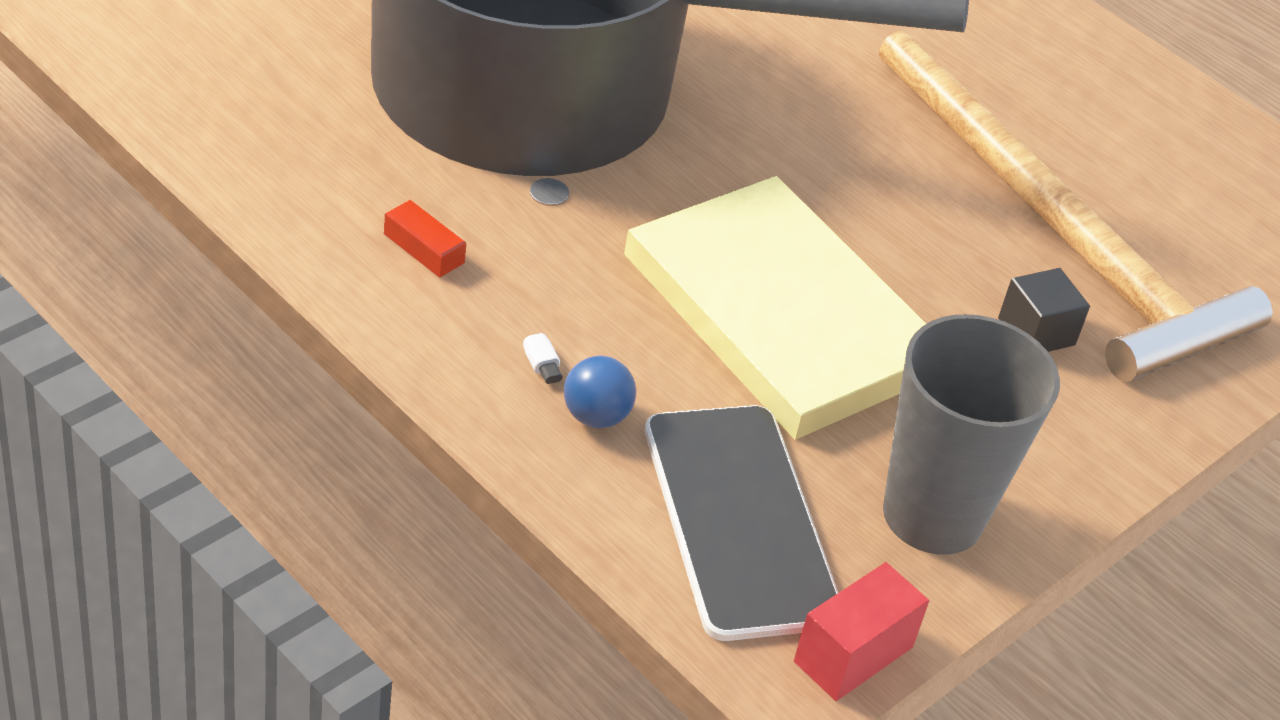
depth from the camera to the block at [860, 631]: 105.7 cm
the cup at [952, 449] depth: 108.3 cm
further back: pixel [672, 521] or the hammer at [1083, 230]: the hammer at [1083, 230]
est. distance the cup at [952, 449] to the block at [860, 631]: 10.4 cm
